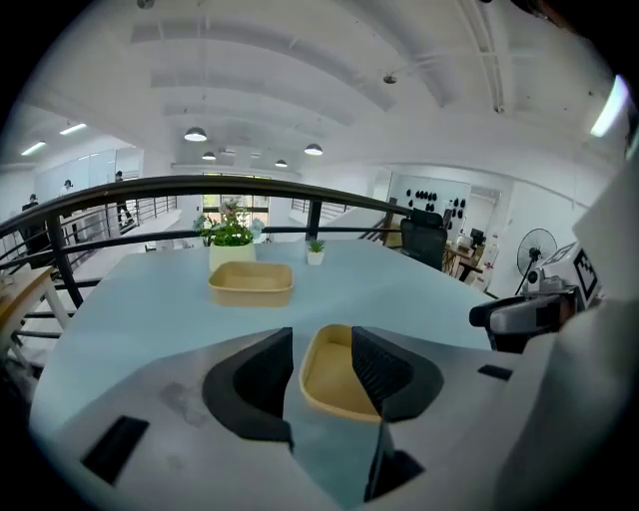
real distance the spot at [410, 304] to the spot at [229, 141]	21.5 ft.
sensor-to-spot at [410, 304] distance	1.1 ft.
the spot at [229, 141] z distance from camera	13.4 ft.
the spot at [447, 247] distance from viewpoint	4.6 ft.
